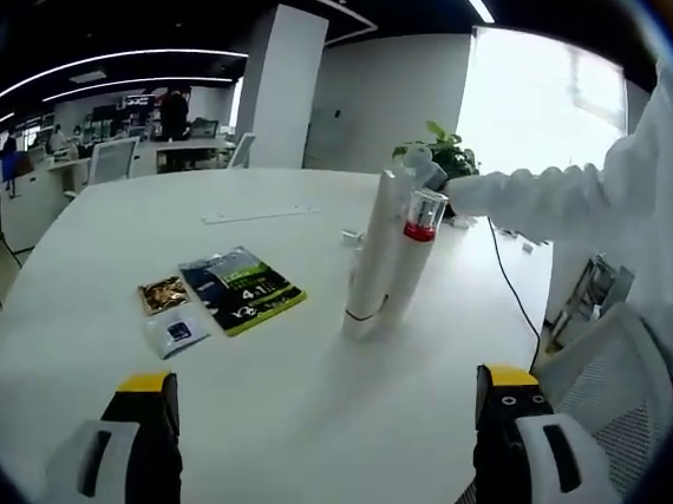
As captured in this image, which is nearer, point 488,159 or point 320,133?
point 488,159

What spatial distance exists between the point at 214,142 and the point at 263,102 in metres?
0.71

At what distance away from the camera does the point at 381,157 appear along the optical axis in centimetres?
284.7

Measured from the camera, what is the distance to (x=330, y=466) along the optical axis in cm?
13.6

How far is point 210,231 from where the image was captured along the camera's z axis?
430mm

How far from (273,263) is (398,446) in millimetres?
302

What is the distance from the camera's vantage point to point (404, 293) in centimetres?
27.5

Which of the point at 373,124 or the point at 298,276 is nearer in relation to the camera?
the point at 298,276

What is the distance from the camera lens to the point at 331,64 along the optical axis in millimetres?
3074

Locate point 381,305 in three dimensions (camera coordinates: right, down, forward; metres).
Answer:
(0.053, 0.062, 0.284)

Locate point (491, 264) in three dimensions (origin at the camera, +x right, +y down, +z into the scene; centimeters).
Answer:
(40.6, 3.2, 56.2)

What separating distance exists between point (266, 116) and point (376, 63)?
1.62 metres

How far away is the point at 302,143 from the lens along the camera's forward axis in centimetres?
288.7

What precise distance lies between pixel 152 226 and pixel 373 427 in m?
0.51

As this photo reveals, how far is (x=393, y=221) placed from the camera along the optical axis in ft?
0.69

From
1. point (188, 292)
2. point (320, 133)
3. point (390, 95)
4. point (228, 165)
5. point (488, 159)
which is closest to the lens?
point (188, 292)

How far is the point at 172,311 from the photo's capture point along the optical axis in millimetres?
239

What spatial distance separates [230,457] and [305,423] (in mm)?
69

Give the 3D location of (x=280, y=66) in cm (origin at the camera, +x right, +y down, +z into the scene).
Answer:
(-60.5, -209.2, 219.4)

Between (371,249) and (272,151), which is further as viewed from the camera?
(272,151)

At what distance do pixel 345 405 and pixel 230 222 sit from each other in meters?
0.42

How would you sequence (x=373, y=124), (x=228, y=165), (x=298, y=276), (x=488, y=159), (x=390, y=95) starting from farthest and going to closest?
(x=373, y=124) → (x=390, y=95) → (x=488, y=159) → (x=228, y=165) → (x=298, y=276)

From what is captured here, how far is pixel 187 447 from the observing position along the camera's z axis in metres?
0.12
